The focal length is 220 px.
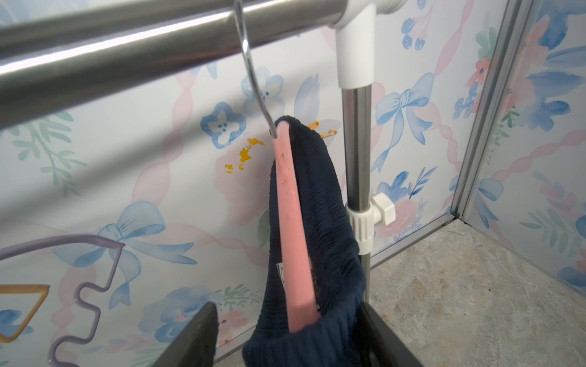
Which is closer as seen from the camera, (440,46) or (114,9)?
(114,9)

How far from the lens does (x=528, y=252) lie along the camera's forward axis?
568 mm

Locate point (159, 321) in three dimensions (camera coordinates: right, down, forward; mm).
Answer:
(-266, 258, 426)

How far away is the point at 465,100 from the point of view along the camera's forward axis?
0.51 m

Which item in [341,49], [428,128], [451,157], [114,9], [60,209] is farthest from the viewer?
[451,157]

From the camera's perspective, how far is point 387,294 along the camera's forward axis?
0.53m

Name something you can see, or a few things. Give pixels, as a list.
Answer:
- pink hanger [289, 224]

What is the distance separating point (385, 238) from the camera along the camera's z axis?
24.90 inches

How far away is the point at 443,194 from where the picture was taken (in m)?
0.65

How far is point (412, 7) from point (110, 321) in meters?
0.72

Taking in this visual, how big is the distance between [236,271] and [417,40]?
1.776 ft

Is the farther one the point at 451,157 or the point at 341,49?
the point at 451,157

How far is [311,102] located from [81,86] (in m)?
0.33

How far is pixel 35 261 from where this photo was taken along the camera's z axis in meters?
0.29

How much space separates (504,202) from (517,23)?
0.39m

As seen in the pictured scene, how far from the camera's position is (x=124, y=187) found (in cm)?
30.4

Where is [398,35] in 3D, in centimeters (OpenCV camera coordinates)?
(18.0, -23.5, 37.5)

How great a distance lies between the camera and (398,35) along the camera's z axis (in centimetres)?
37.5
